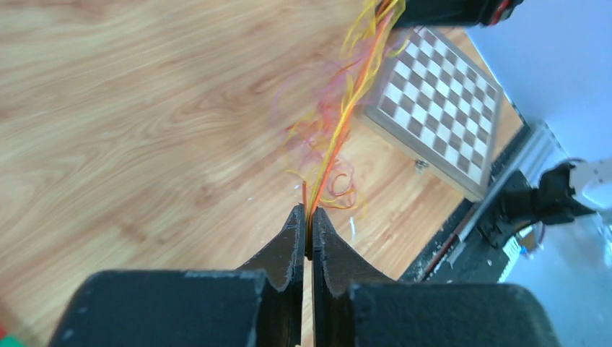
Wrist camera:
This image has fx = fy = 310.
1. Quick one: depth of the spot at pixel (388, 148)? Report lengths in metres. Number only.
0.537
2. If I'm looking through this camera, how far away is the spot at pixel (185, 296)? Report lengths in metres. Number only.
0.032
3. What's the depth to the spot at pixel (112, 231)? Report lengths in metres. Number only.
0.339
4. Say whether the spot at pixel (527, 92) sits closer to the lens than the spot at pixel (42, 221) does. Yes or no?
no
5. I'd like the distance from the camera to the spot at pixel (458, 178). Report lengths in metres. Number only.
0.564
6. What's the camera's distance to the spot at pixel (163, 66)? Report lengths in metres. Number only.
0.402
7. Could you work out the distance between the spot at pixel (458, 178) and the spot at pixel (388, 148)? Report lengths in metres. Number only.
0.146
